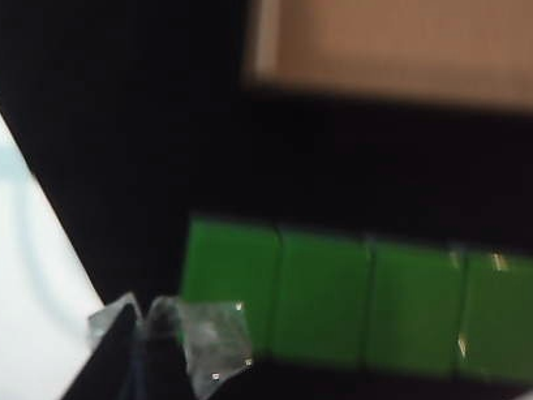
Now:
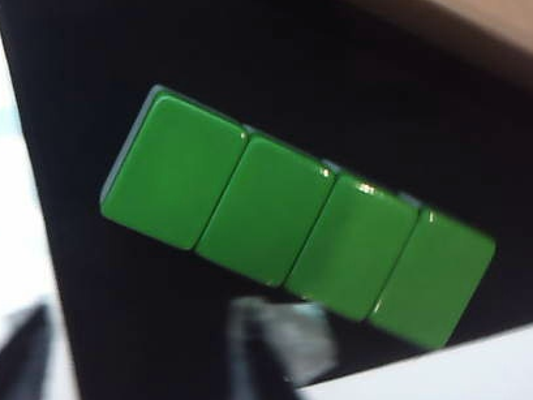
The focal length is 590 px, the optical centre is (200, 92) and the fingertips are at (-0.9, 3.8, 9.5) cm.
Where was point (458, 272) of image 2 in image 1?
[527, 306]
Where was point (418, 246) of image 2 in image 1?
[478, 295]
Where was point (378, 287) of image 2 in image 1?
[452, 340]
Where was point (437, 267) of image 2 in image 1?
[504, 307]
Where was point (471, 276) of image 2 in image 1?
out of view
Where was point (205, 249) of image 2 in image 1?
[280, 349]
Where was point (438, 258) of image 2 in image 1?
[501, 299]
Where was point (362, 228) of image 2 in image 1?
[416, 294]
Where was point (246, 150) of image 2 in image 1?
[284, 258]
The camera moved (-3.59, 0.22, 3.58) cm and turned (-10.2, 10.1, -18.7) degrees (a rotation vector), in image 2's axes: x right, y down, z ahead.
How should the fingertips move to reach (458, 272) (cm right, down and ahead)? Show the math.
Same point in image 1: (527, 306)
Lens distortion: small
With the camera's turn undone = (527, 306) rotated by (10.2, -10.1, 18.7) degrees = (332, 250)
Parallax in x = 332 - 458 = -126 px
Pixels from centre = 332 - 200 = 132 px
Depth = (focal length · move right - pixels from centre · move ahead) / parallax = (590 · (-3.59) - 132 · 3.58) / (-126) = (-2118.1 - 472.56) / (-126) = -2590.66 / (-126) = 20.6 cm
Right of the camera = (x - centre x) · depth / focal length = (458 - 200) · 20.6 / 590 = 9.0 cm
Down from the camera = (y - centre y) · depth / focal length = (272 - 92) · 20.6 / 590 = 6.3 cm
From the fingertips = (right, down, depth) - fingertips = (9.0, 6.3, 20.6) - (-0.9, 3.8, 9.5) = (9.9, 2.5, 11.1) cm
Between the fingers? no
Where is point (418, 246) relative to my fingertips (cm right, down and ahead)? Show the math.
Same point in image 1: (478, 295)
Lens distortion: small
With the camera's turn undone = (478, 295) rotated by (10.2, -10.1, 18.7) degrees = (296, 231)
Parallax in x = 296 - 418 = -122 px
Pixels from centre = 296 - 200 = 96 px
Depth = (focal length · move right - pixels from centre · move ahead) / parallax = (590 · (-3.59) - 96 · 3.58) / (-122) = (-2118.1 - 343.68) / (-122) = -2461.78 / (-122) = 20.2 cm
Right of the camera = (x - centre x) · depth / focal length = (418 - 200) · 20.2 / 590 = 7.5 cm
Down from the camera = (y - centre y) · depth / focal length = (246 - 92) · 20.2 / 590 = 5.3 cm
From the fingertips = (right, down, depth) - fingertips = (7.5, 5.3, 20.2) - (-0.9, 3.8, 9.5) = (8.4, 1.5, 10.7) cm
Between the fingers? no
